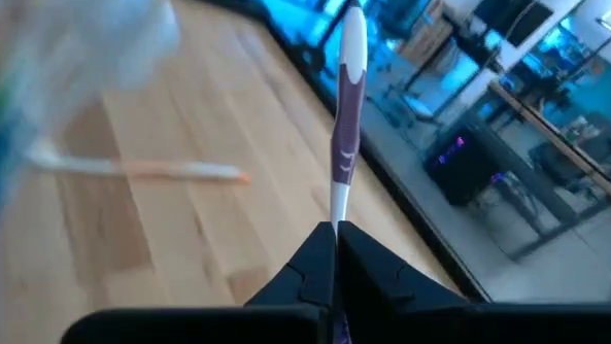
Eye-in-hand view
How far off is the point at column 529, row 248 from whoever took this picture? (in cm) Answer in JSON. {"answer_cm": 287.2}
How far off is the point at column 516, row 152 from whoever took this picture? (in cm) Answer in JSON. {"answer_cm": 296.5}
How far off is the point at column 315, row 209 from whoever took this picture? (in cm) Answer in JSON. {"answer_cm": 34.8}
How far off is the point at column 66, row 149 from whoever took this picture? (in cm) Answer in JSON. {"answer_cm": 24.2}
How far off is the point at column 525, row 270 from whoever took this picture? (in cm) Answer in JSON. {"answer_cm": 262.7}
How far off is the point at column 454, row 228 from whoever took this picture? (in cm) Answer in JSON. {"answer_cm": 247.2}
